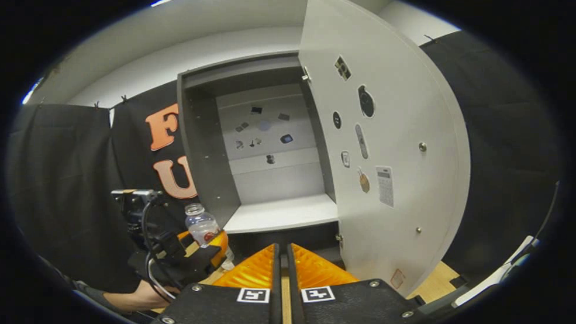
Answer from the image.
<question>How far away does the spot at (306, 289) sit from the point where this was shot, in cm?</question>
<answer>6.2 cm</answer>
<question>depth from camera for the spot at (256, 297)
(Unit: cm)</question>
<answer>5.4 cm</answer>
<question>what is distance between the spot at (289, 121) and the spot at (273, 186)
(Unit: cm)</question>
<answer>33.0 cm</answer>
